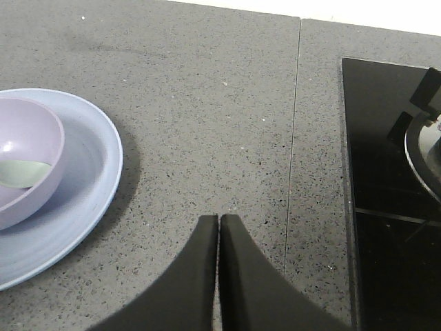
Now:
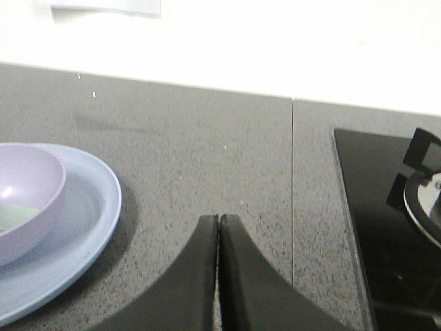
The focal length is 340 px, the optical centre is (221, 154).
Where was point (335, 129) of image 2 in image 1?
[344, 59]
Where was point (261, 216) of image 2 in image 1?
[261, 163]
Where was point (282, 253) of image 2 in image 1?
[279, 201]
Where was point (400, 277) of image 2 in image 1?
[388, 225]
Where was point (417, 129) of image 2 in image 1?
[430, 68]
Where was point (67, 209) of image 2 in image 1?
[71, 158]
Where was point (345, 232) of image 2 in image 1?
[341, 178]
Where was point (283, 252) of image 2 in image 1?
[280, 200]
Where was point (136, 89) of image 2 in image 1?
[129, 9]
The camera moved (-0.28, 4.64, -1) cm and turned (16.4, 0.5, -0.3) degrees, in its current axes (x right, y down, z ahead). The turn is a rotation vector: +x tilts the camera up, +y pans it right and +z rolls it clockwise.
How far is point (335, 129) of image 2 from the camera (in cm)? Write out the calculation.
In image 1: (344, 59)
Lens distortion: small
Corrected for the turn = (344, 59) rotated by (-16.4, -0.5, 0.3) degrees = (336, 159)
Disparity in y = 159 − 129 = 30 px
Pixels from centre = 159 − 154 = 5 px
Depth = (focal length × move down − pixels from centre × move ahead) / disparity = (340 × 4.64 − 5 × (-1)) / 30 = (1577.6 − (-5)) / 30 = 1582.6 / 30 = 52.8 cm
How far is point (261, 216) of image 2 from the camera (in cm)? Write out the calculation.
In image 1: (261, 163)
Lens distortion: small
Corrected for the turn = (261, 163) rotated by (-16.4, -0.5, 0.3) degrees = (260, 264)
Disparity in y = 264 − 216 = 48 px
Pixels from centre = 264 − 154 = 110 px
Depth = (focal length × move down − pixels from centre × move ahead) / disparity = (340 × 4.64 − 110 × (-1)) / 48 = (1577.6 − (-110)) / 48 = 1687.6 / 48 = 35.2 cm
